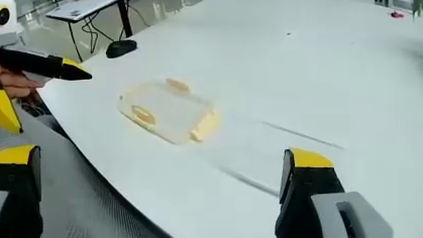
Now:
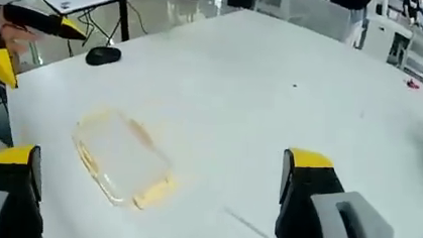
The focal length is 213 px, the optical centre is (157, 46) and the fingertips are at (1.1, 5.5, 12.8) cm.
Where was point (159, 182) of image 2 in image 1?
[207, 115]
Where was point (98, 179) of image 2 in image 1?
[155, 130]
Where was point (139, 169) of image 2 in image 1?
[187, 113]
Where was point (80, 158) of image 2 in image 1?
[133, 122]
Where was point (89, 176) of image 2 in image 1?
[146, 132]
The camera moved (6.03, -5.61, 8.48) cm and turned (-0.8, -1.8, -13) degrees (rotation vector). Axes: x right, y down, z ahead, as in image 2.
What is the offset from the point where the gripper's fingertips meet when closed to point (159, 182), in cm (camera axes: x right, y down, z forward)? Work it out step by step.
Same point in image 1: (207, 115)
Lens distortion: too large to triangulate
Estimated depth ≈ 25.3 cm
Right of the camera ≈ 0.3 cm
Down from the camera ≈ 19.0 cm
Offset = (right, down, depth) - fingertips = (0.3, 19.0, 25.3) - (1.1, 5.5, 12.8) = (-0.8, 13.5, 12.5) cm
If I closed now, would that point be between the fingertips? no
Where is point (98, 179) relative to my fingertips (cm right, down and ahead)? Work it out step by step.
Same point in image 1: (155, 130)
Lens distortion: too large to triangulate
Estimated depth ≈ 25.2 cm
Right of the camera ≈ -8.4 cm
Down from the camera ≈ 18.9 cm
Offset = (right, down, depth) - fingertips = (-8.4, 18.9, 25.2) - (1.1, 5.5, 12.8) = (-9.5, 13.4, 12.4) cm
If I closed now, would that point be between the fingertips? no
